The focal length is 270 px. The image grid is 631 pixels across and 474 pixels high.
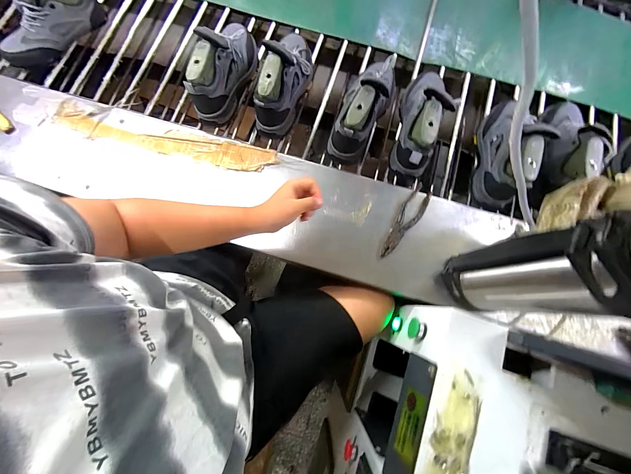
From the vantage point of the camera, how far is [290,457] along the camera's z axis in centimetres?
119.2

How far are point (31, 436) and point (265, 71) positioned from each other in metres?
0.647

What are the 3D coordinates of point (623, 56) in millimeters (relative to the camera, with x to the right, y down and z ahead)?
(1060, -622, 943)

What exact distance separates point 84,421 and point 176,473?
85 millimetres

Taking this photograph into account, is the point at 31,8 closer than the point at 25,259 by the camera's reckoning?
No

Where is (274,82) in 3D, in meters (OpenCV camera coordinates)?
(-0.090, -0.337, 0.597)

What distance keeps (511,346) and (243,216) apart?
0.481 metres

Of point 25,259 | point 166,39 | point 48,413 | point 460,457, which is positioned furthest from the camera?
point 166,39

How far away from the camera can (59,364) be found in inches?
7.41

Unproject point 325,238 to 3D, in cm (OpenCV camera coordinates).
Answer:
(2.2, 0.4, 61.2)

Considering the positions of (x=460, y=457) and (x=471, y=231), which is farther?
(x=471, y=231)

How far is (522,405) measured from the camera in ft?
1.359

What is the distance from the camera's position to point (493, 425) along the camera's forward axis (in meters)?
0.423

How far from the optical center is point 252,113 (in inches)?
57.60

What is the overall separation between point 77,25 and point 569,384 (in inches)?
52.08

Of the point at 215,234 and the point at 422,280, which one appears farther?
the point at 422,280

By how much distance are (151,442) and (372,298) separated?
0.483 meters

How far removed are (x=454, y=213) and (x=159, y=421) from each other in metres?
0.655

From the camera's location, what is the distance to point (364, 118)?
594 millimetres

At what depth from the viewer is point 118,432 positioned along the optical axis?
0.651 feet

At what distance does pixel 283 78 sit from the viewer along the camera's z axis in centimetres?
63.3

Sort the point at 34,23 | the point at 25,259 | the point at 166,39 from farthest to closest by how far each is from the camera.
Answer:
1. the point at 166,39
2. the point at 34,23
3. the point at 25,259

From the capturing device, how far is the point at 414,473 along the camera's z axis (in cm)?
39.8
